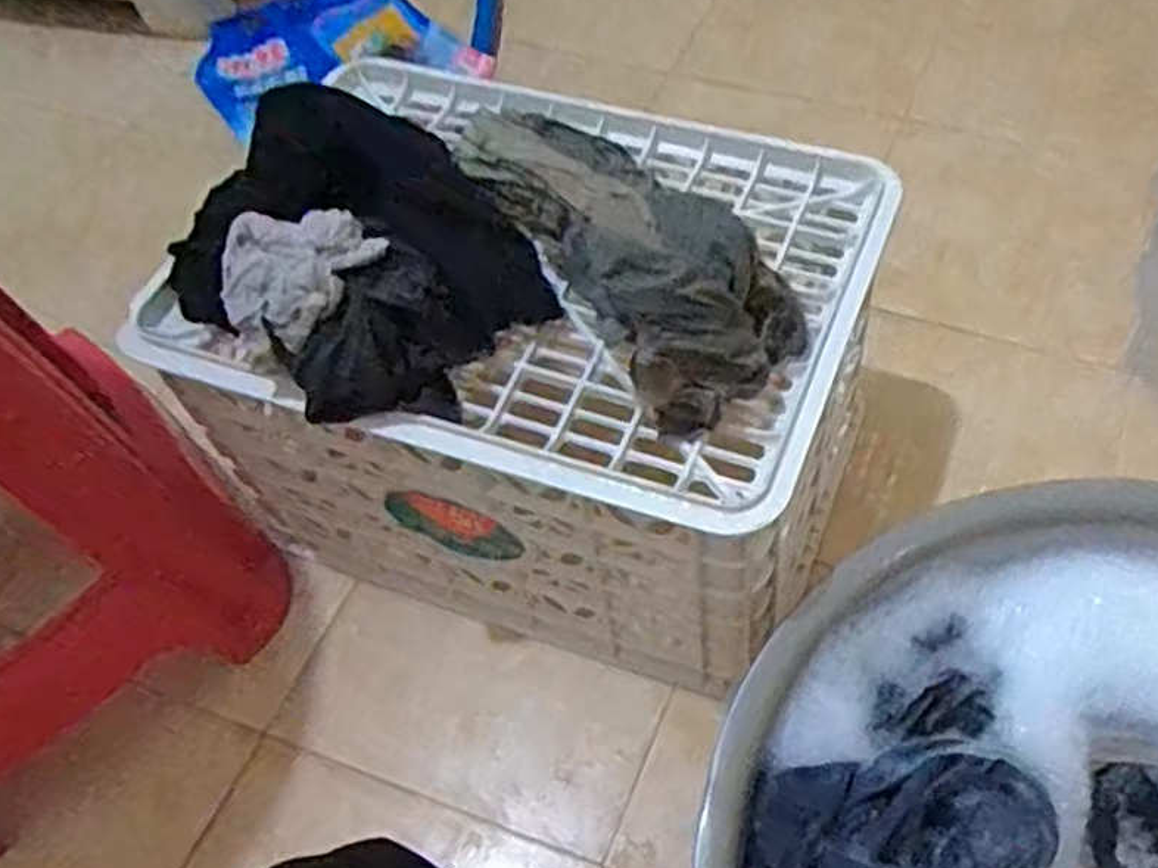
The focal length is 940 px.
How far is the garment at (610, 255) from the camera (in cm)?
60.4
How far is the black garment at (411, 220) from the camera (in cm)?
60.0
